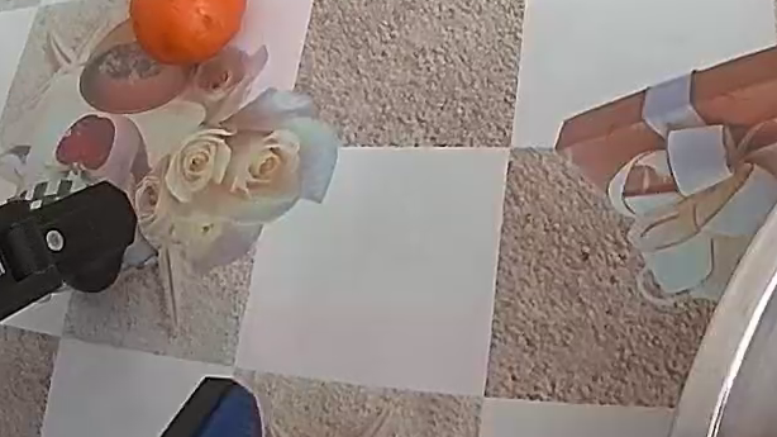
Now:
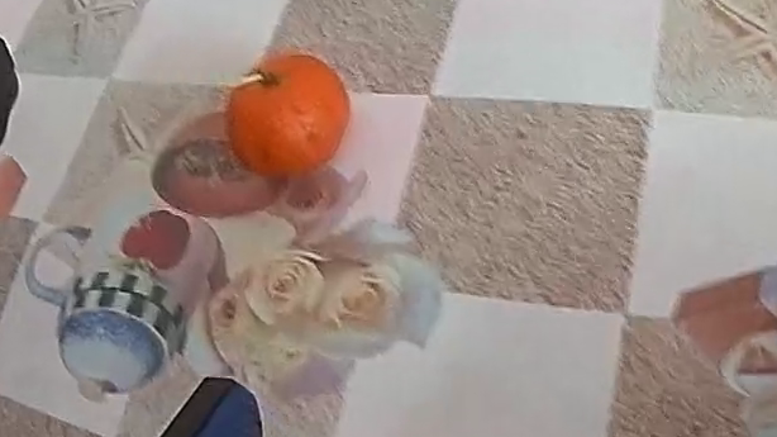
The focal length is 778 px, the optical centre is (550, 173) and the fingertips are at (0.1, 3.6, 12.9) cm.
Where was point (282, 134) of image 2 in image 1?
[180, 22]
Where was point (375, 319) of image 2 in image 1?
[278, 183]
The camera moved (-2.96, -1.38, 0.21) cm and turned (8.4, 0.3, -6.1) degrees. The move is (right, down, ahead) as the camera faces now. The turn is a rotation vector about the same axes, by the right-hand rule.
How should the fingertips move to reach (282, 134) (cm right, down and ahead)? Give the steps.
Same point in image 1: (180, 22)
Lens distortion: too large to triangulate
Depth by eye ~ 20.0 cm
Right of the camera ~ -7.2 cm
Down from the camera ~ -1.0 cm
Offset = (right, down, depth) - fingertips = (-7.2, -1.0, 20.0) - (0.1, 3.6, 12.9) = (-7.3, -4.6, 7.1) cm
Between the fingers? no
